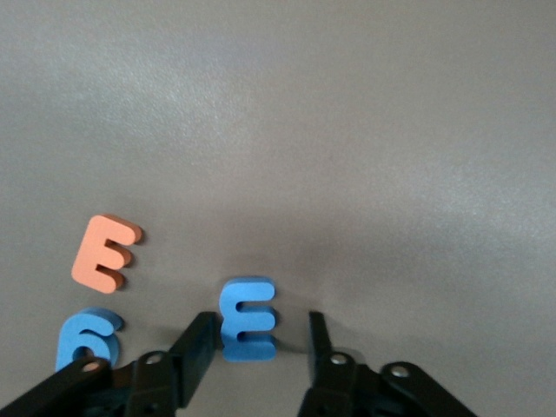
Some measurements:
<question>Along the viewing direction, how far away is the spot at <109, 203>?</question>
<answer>149 mm</answer>
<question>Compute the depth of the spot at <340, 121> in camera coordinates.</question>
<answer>146 mm</answer>
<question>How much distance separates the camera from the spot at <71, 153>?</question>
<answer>147 mm</answer>
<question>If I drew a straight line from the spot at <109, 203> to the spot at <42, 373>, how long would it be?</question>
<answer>89 mm</answer>
